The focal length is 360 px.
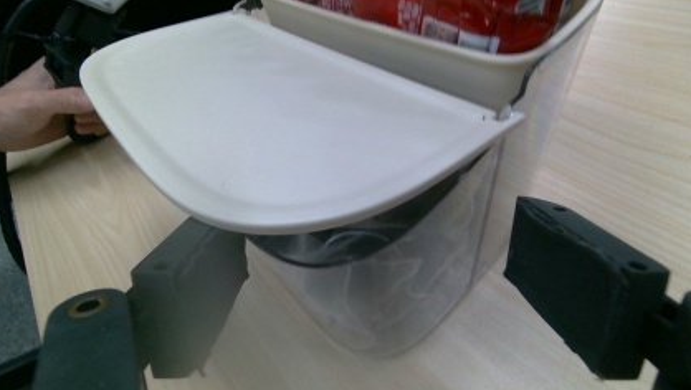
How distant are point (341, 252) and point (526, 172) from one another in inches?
4.06

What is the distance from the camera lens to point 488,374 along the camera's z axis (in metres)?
0.17

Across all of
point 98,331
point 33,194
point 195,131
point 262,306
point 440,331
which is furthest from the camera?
point 33,194

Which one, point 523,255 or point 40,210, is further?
point 40,210

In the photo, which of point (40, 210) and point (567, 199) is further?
point (40, 210)

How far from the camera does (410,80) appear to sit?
0.439 feet

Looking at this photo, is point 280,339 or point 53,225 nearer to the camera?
point 280,339

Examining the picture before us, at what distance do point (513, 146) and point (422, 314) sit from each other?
0.08m

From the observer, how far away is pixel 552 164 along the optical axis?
24.3 cm

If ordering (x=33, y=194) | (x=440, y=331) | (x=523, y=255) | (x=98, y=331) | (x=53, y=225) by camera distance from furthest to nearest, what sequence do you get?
(x=33, y=194)
(x=53, y=225)
(x=440, y=331)
(x=523, y=255)
(x=98, y=331)

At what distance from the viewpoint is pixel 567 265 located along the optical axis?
7.6cm

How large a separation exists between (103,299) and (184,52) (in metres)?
0.14

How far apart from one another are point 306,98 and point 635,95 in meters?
0.28

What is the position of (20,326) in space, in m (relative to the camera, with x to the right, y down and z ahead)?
(-1.045, 0.423, 1.149)

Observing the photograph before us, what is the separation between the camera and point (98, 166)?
35.1 centimetres

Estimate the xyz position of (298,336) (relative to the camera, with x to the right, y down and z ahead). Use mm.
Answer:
(-27, 80, 203)

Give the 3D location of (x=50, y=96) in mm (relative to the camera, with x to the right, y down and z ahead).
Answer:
(-254, -85, 306)

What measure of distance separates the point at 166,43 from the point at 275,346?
171 mm

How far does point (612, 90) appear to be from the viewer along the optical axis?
276 mm

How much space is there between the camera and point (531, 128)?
0.13m

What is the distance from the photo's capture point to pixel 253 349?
0.669 feet

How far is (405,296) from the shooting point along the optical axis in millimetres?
141

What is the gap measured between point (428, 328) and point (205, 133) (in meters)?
0.14
